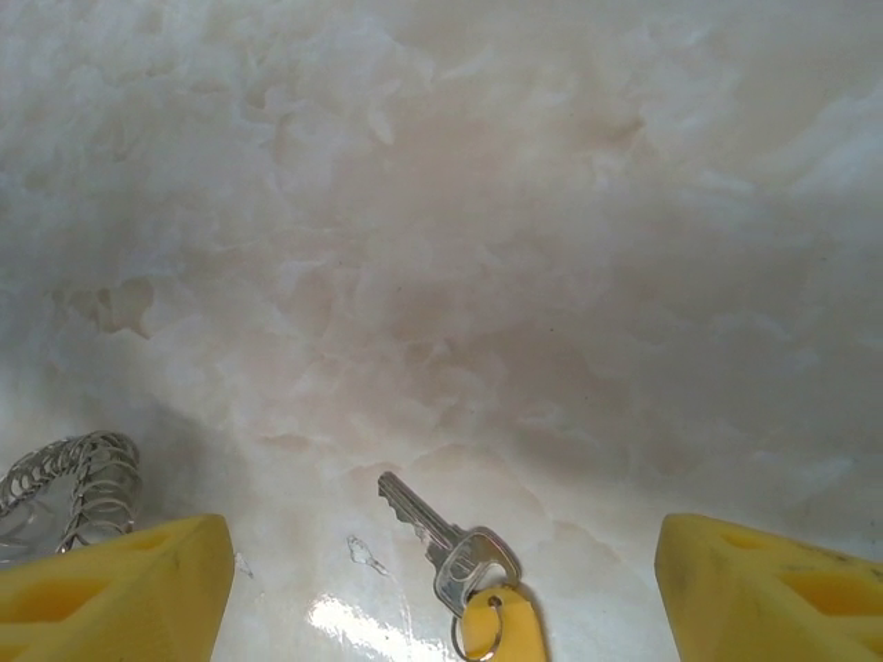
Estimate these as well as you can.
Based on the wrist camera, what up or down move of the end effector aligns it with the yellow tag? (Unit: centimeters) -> down by 6 centimeters
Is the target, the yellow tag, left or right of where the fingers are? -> right
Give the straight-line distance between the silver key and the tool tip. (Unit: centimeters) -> approximately 7 centimeters
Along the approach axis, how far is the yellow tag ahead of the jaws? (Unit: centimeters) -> approximately 3 centimeters
